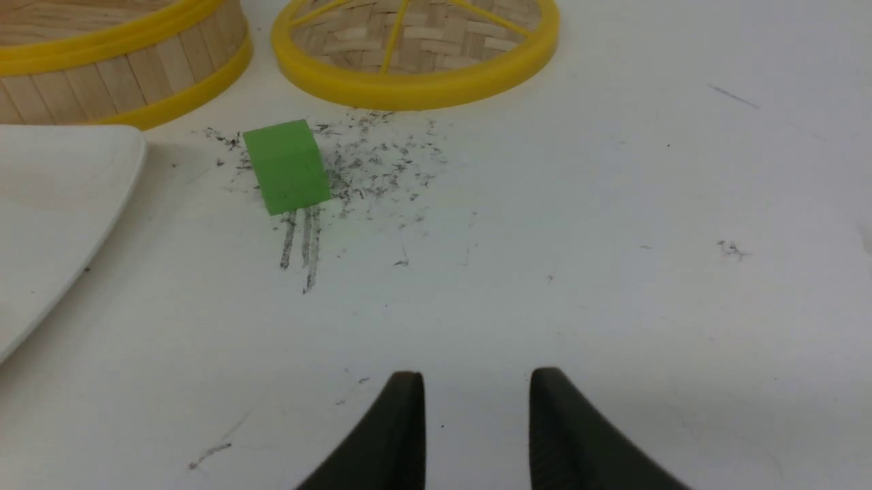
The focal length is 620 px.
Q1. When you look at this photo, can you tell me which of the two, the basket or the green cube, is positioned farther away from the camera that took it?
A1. the basket

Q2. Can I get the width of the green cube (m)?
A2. 0.036 meters

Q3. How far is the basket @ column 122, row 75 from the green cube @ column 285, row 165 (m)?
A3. 0.148 meters

